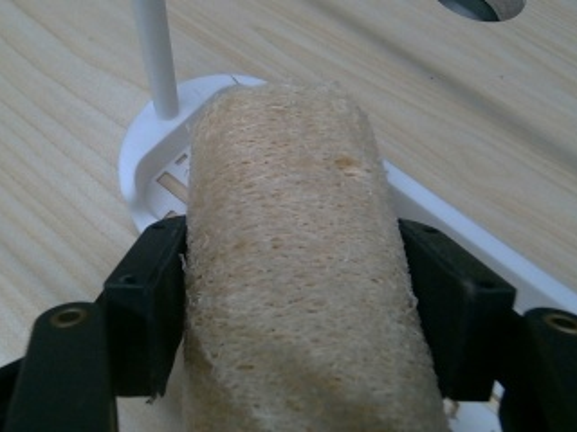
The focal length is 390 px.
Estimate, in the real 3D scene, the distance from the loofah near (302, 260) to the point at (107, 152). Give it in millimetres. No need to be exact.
approx. 95 mm
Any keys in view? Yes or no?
no
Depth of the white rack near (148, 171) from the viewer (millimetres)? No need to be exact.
approx. 119 mm
